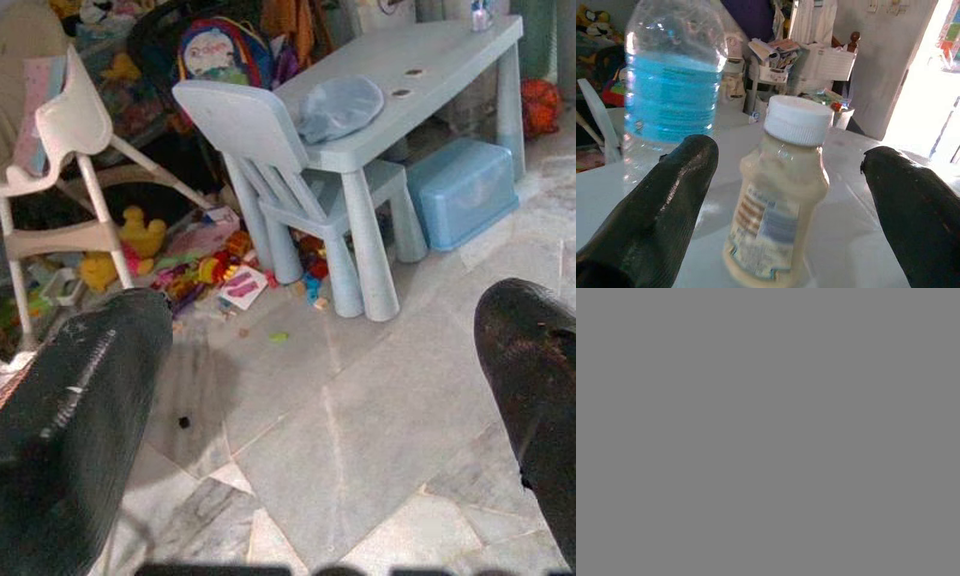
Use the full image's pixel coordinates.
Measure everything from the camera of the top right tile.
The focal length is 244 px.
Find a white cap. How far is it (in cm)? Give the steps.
Position in the image: (798, 121)
Endpoints: (767, 113), (827, 128)
Size in the image = √((827 − 767)² + (128 − 113)²) = 62 px
Real size ≈ 3.5 cm
Depth = focal length × real size / size in the image = 244 × 3.5 / 62 = 13.8 cm
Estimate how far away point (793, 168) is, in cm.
13.7
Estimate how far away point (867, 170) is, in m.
0.098
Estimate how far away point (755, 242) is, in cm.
15.3
